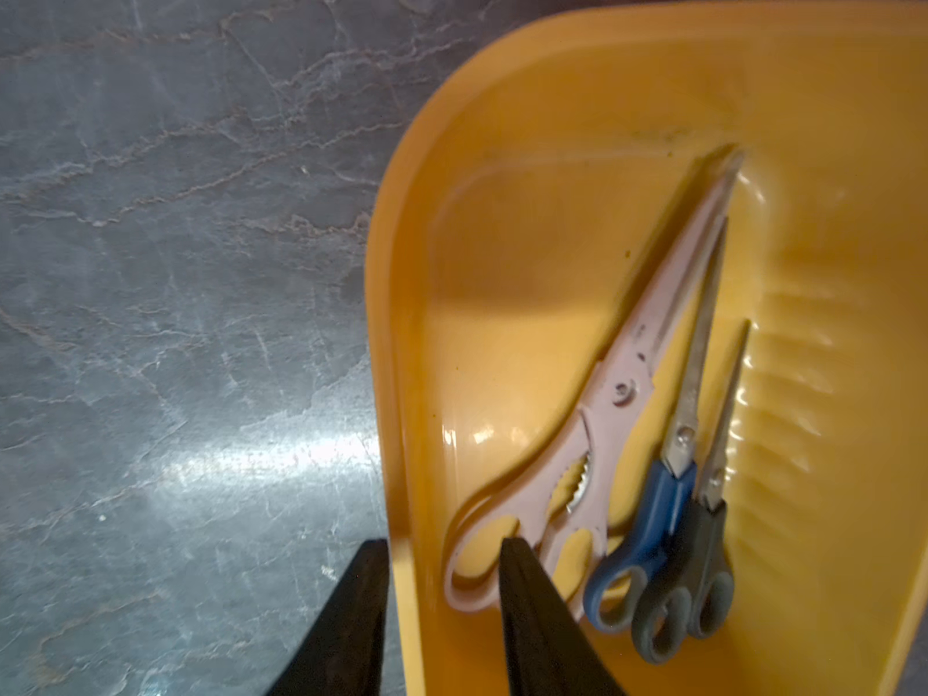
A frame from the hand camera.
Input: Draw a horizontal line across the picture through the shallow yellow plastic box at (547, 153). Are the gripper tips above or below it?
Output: In the picture, the gripper tips are below the shallow yellow plastic box at (547, 153).
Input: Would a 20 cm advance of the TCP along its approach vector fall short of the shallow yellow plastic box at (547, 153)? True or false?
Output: False.
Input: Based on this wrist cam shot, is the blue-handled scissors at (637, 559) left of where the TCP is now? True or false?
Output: False.
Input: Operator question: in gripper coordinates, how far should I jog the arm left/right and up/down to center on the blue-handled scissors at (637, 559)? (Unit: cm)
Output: The sideways and vertical offset from the gripper's axis to the blue-handled scissors at (637, 559) is 8.8 cm to the right and 7.1 cm down.
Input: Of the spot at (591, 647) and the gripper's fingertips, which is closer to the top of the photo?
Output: The gripper's fingertips are closer to the top edge than the spot at (591, 647).
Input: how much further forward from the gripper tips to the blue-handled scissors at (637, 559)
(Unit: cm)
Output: Close to 5.5 cm.
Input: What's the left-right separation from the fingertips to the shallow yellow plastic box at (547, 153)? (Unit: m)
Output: 0.038 m to the right to line up with the shallow yellow plastic box at (547, 153).
